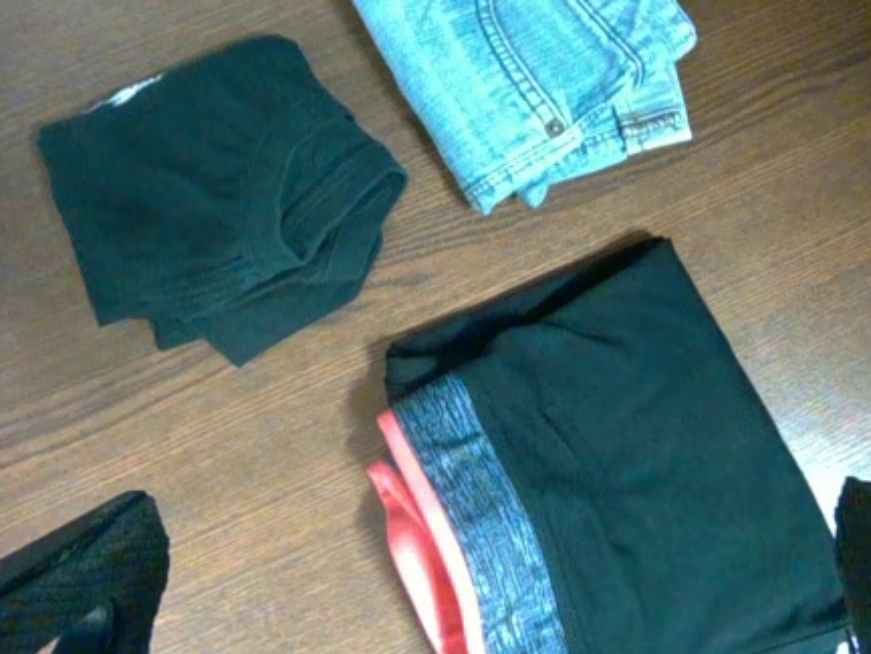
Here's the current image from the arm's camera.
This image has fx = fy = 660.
If this image were projected onto a see-through screen, is the black garment near (644, 455) on the right or left for viewers on the projector's side?
right
Mirror this picture across its vertical midline: is the teal garment near (226, 182) now right or left of centre?
right
